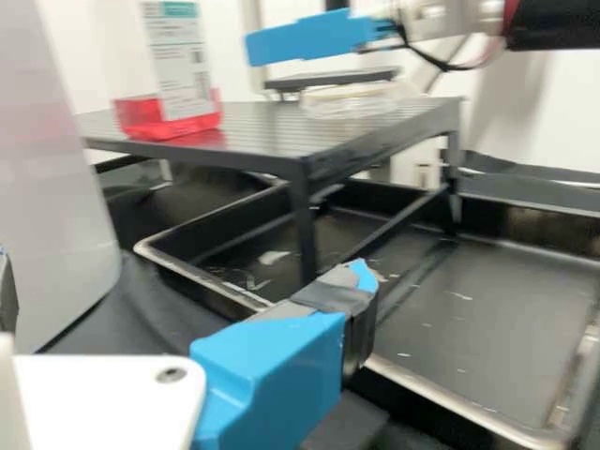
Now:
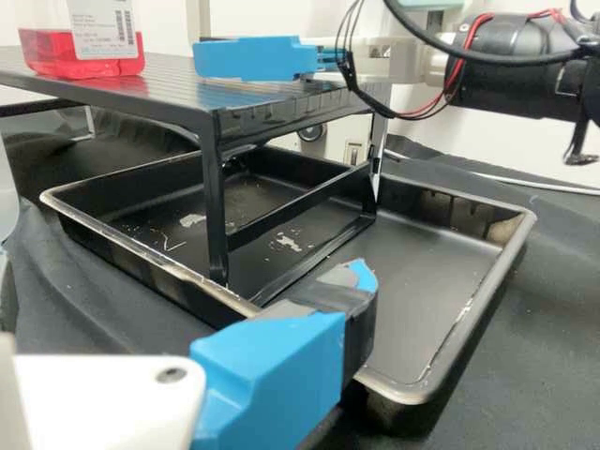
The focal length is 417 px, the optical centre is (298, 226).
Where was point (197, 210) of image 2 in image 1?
[274, 246]
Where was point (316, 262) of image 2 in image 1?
[403, 292]
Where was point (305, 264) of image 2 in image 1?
[392, 295]
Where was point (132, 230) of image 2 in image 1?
[218, 271]
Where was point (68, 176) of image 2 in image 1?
[154, 224]
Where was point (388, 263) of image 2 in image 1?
[482, 289]
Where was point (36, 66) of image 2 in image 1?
[130, 131]
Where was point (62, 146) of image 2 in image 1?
[144, 196]
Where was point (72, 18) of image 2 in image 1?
[159, 85]
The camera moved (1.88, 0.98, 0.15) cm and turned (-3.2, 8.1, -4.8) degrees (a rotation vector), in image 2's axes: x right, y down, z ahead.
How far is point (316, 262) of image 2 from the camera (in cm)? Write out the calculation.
In image 1: (403, 292)
Lens distortion: small
With the camera's turn undone = (403, 292) rotated by (3.2, -8.1, 4.8) degrees = (337, 273)
Parallax in x = 337 − 316 = 21 px
Pixels from centre = 337 − 298 = 39 px
Depth = (focal length × move right − pixels from centre × move ahead) / parallax = (417 × 1.88 − 39 × 0.15) / 21 = (783.96 − 5.85) / 21 = 778.11 / 21 = 37.1 cm
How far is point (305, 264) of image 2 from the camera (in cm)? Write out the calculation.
In image 1: (392, 295)
Lens distortion: small
With the camera's turn undone = (392, 295) rotated by (3.2, -8.1, 4.8) degrees = (326, 275)
Parallax in x = 326 − 305 = 21 px
Pixels from centre = 326 − 298 = 28 px
Depth = (focal length × move right − pixels from centre × move ahead) / parallax = (417 × 1.88 − 28 × 0.15) / 21 = (783.96 − 4.2) / 21 = 779.76 / 21 = 37.1 cm
